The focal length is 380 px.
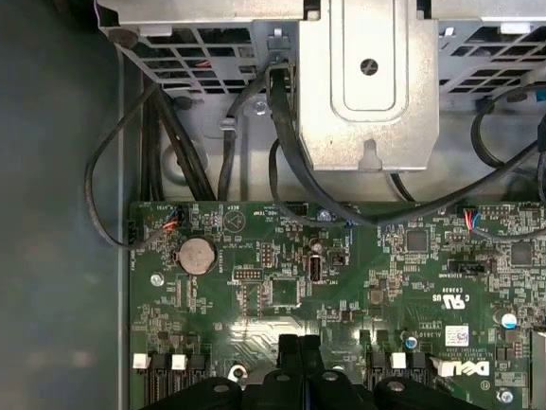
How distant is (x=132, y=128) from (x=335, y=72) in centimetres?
13.5

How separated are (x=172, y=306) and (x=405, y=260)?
133 mm

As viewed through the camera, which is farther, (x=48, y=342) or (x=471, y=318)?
(x=471, y=318)

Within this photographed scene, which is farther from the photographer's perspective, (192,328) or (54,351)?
(192,328)

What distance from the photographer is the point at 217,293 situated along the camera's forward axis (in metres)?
0.212

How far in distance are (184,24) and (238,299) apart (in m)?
0.141

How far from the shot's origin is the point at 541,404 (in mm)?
199

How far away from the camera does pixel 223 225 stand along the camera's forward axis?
0.212 metres

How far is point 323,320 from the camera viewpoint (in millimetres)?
209

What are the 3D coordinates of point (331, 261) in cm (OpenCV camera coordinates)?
(3.3, 3.1, 20.8)

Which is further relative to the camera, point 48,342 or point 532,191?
point 532,191

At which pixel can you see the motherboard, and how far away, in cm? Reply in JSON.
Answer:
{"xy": [290, 287], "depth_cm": 21.0}

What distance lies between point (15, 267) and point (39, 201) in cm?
2.6

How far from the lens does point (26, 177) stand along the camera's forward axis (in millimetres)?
132

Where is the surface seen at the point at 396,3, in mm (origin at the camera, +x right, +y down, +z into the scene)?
(43, -70, 128)

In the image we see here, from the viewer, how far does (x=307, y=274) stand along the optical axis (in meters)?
0.210

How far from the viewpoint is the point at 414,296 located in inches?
8.18

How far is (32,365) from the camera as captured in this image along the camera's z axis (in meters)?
0.136
